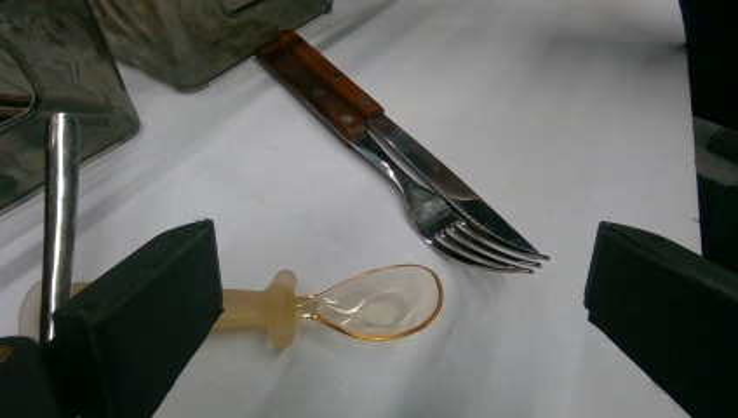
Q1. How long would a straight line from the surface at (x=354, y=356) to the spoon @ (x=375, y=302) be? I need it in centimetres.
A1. 2 centimetres

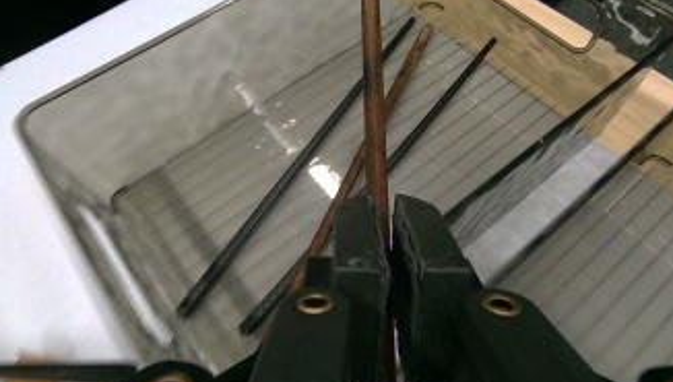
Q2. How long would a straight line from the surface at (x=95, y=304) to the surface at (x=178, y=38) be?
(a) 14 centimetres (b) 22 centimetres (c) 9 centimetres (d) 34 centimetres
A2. (a)

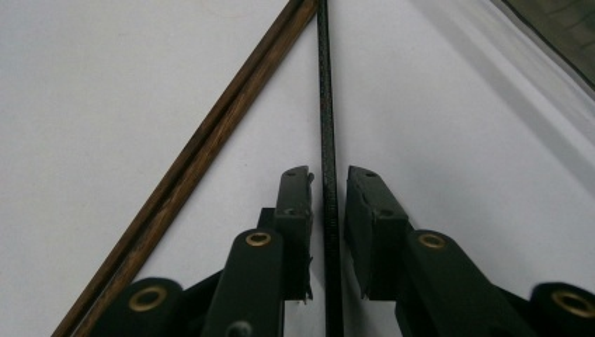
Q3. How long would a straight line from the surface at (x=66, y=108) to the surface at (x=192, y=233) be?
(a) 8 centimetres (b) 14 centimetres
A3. (a)

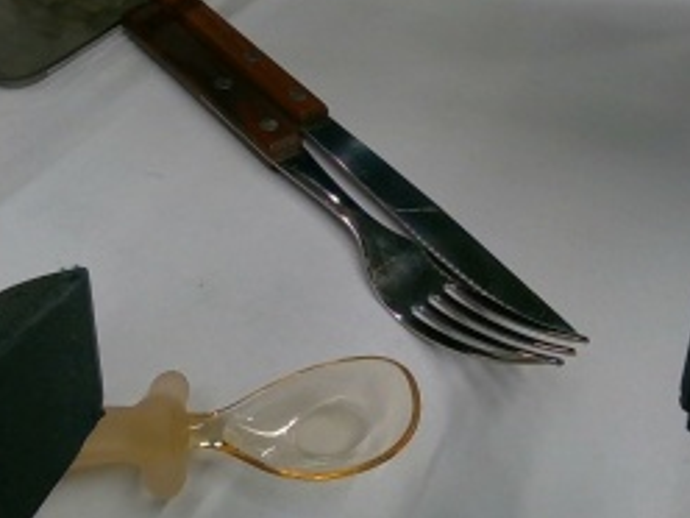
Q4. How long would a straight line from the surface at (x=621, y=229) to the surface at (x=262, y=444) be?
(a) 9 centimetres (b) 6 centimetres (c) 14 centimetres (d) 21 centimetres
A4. (c)

